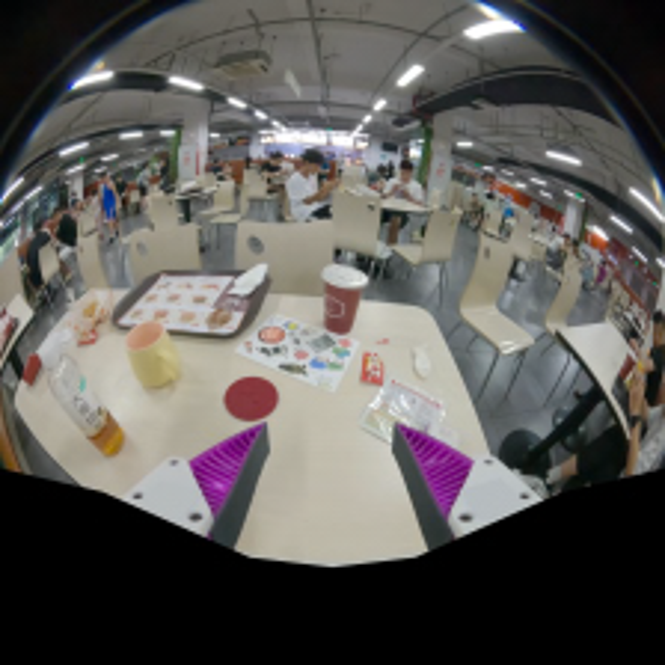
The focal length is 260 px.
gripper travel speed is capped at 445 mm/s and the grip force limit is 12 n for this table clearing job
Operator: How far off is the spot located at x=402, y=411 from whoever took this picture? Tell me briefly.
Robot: About 1.3 feet.
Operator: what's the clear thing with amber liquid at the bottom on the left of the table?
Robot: it's a bottle with a little drink left in it.
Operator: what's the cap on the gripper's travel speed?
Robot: 445 mm/s
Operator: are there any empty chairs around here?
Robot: yes, plenty of them
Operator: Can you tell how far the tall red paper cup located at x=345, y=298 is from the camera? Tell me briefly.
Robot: About 1.6 feet.
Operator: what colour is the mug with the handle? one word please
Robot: yellow
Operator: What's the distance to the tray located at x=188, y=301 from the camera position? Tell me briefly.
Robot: 1.9 feet, roughly.
